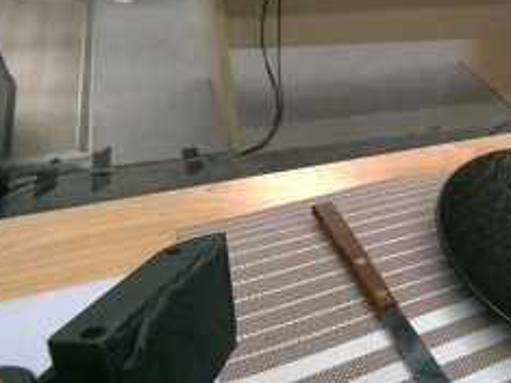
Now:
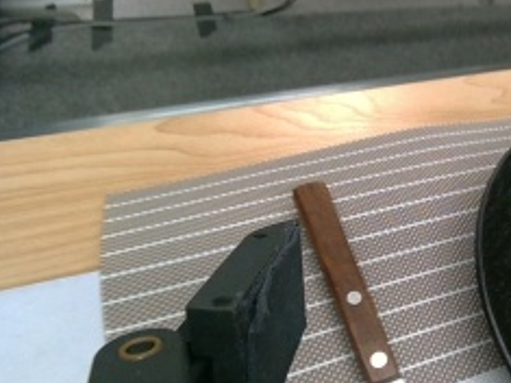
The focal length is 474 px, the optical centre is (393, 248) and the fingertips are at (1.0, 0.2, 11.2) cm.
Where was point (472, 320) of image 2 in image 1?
[446, 275]
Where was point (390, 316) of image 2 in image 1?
[386, 277]
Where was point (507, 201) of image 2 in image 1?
[454, 201]
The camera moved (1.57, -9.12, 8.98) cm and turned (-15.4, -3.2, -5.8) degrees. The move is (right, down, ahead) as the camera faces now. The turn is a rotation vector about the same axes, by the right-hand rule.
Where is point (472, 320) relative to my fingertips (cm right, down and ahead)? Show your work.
Same point in image 1: (446, 275)
Lens distortion: small
Corrected for the turn = (446, 275) rotated by (15.4, 3.2, 5.8) degrees = (478, 153)
Parallax in y = 153 - 320 = -167 px
Pixels from centre = 153 - 248 = -95 px
Depth = (focal length · move down - pixels from centre · move ahead) / parallax = (474 · (-9.12) - (-95) · 8.98) / (-167) = (-4322.88 - (-853.1)) / (-167) = -3469.78 / (-167) = 20.8 cm
Right of the camera = (x - centre x) · depth / focal length = (472 - 393) · 20.8 / 474 = 3.5 cm
Down from the camera = (y - centre y) · depth / focal length = (320 - 248) · 20.8 / 474 = 3.2 cm
From the fingertips = (right, down, depth) - fingertips = (3.5, 3.2, 20.8) - (1.0, 0.2, 11.2) = (2.5, 3.0, 9.6) cm
Between the fingers? no
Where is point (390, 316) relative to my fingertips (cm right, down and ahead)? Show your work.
Same point in image 1: (386, 277)
Lens distortion: small
Corrected for the turn = (386, 277) rotated by (15.4, 3.2, 5.8) degrees = (416, 149)
Parallax in y = 149 - 316 = -167 px
Pixels from centre = 149 - 248 = -99 px
Depth = (focal length · move down - pixels from centre · move ahead) / parallax = (474 · (-9.12) - (-99) · 8.98) / (-167) = (-4322.88 - (-889.02)) / (-167) = -3433.86 / (-167) = 20.6 cm
Right of the camera = (x - centre x) · depth / focal length = (390 - 393) · 20.6 / 474 = -0.1 cm
Down from the camera = (y - centre y) · depth / focal length = (316 - 248) · 20.6 / 474 = 3.0 cm
From the fingertips = (right, down, depth) - fingertips = (-0.1, 3.0, 20.6) - (1.0, 0.2, 11.2) = (-1.1, 2.8, 9.4) cm
Between the fingers? no
